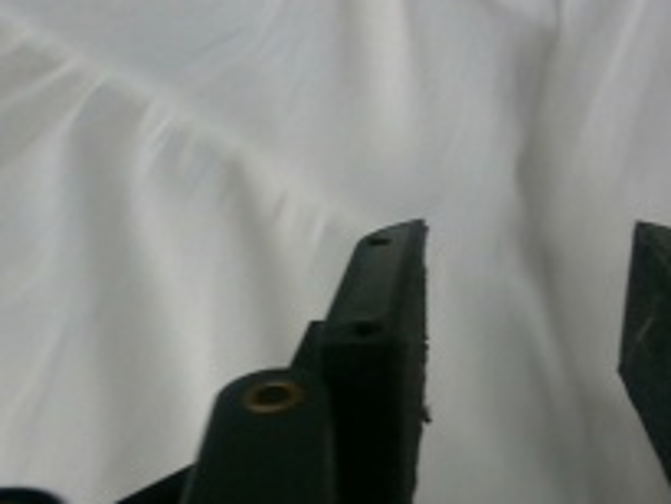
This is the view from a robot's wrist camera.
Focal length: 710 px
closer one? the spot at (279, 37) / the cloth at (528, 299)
That would be the cloth at (528, 299).
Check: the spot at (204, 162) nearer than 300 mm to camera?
yes
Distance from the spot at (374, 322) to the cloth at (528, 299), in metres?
Roughly 0.109 m.
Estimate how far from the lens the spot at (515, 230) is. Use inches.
Somewhere near 7.5 in.
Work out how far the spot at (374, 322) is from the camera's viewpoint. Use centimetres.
Roughly 7.9 cm.
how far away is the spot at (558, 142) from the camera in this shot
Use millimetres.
Depth: 204 mm.
